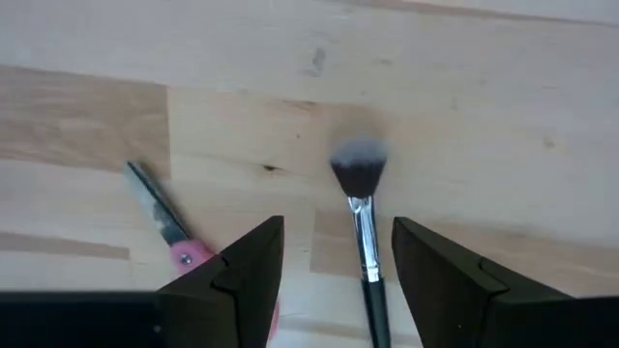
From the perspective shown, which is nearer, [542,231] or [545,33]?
[545,33]

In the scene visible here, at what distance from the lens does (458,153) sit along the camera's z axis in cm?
14.5

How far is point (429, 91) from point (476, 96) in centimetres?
2.0

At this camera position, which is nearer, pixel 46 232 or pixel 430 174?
pixel 430 174

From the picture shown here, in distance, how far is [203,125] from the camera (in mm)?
147

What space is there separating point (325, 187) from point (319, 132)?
2.7 cm

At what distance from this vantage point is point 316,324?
185mm

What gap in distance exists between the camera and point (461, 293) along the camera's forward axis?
0.219 ft

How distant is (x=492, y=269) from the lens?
2.71 inches

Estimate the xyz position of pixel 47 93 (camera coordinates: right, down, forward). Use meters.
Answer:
(-0.122, -0.039, 0.146)

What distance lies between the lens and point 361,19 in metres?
0.127

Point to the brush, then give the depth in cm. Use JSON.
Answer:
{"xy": [367, 232], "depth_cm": 15.6}

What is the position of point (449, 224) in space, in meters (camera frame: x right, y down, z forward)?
(0.070, 0.024, 0.158)

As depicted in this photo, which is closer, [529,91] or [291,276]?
[529,91]

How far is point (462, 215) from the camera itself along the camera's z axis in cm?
15.6

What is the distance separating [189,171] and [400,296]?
0.432ft

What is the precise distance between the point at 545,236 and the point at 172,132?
19.0cm

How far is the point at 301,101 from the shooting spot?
5.54 inches
